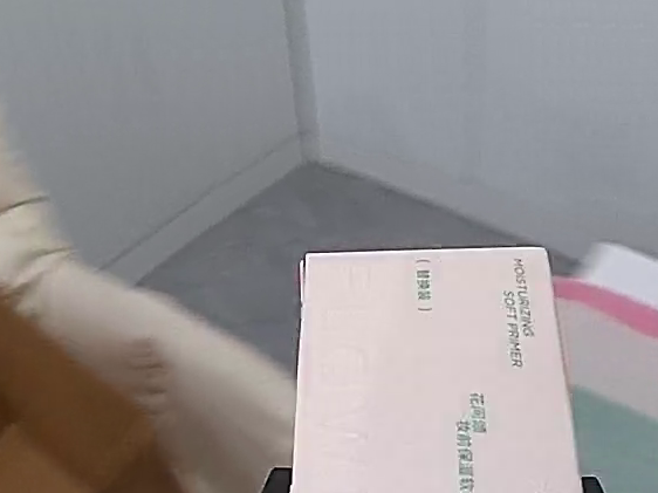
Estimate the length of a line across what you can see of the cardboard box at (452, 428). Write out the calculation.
Physical span ≈ 4.0 cm
Endpoints: (295, 434), (572, 425)
Apparent span = √((572 − 295)² + (434 − 425)²) = 277 px
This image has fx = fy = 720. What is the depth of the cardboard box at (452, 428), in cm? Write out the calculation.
Depth = focal length × physical span ÷ apparent span = 720 × 4.0 ÷ 277 = 10.4 cm
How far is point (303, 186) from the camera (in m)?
1.542
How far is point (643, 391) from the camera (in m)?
0.539
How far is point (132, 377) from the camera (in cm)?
51.1
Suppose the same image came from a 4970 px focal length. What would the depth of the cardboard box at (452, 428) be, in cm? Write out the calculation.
Depth = focal length × physical span ÷ apparent span = 4970 × 4.0 ÷ 277 = 71.8 cm
